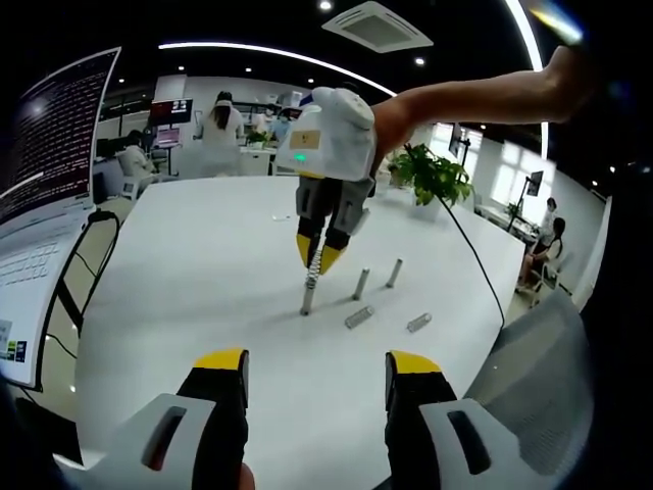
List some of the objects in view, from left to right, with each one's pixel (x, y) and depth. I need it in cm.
1. computer monitor: [167, 138]; 220.8 cm
2. computer monitor: [174, 111]; 200.8 cm
3. green potted plant: [256, 139]; 315.4 cm
4. metal peg: [305, 309]; 29.6 cm
5. metal peg: [357, 294]; 34.4 cm
6. green potted plant: [432, 176]; 77.3 cm
7. computer monitor: [456, 138]; 165.1 cm

